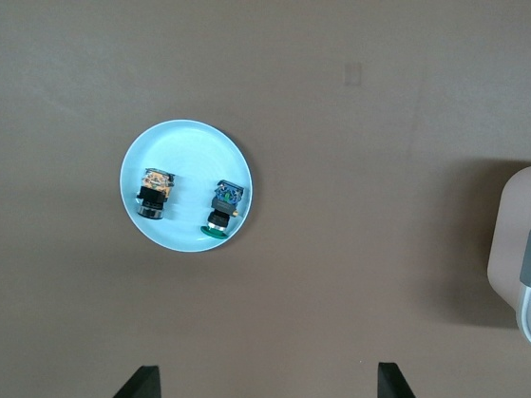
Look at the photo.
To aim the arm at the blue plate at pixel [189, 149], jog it 14 centimeters left and 15 centimeters up.
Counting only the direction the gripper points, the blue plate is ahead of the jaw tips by 36 centimeters.
